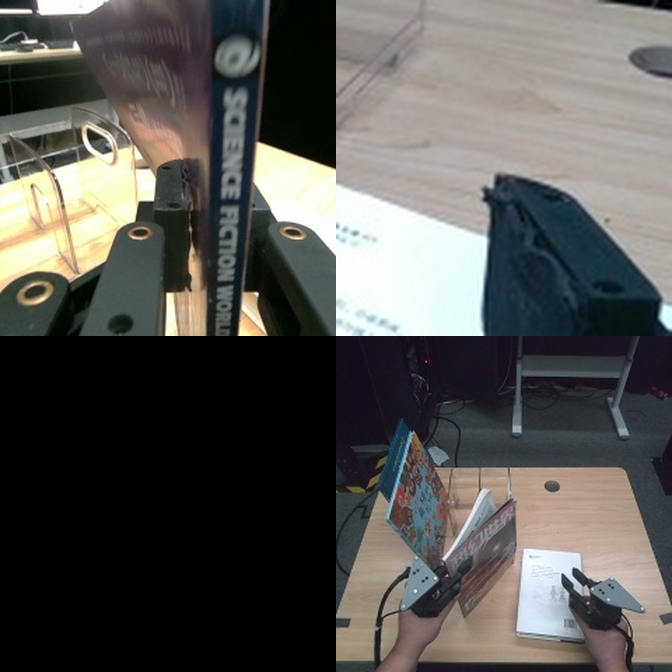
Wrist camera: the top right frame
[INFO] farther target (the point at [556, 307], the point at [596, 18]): point at [596, 18]
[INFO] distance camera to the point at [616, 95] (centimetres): 41.7
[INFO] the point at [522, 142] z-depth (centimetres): 36.3
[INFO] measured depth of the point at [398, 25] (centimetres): 40.4
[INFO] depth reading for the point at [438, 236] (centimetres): 22.7
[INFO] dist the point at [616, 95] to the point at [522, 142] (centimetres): 7.8
